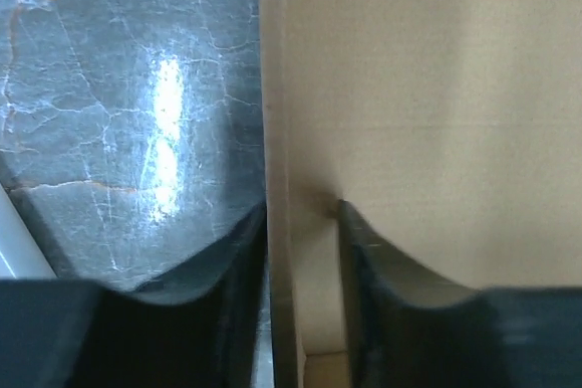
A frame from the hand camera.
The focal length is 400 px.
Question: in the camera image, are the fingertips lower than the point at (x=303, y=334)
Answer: No.

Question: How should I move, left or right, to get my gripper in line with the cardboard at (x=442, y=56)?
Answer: Right.

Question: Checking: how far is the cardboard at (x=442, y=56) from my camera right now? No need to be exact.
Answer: Around 0.14 m.

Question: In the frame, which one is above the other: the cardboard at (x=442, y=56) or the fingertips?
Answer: The cardboard at (x=442, y=56).

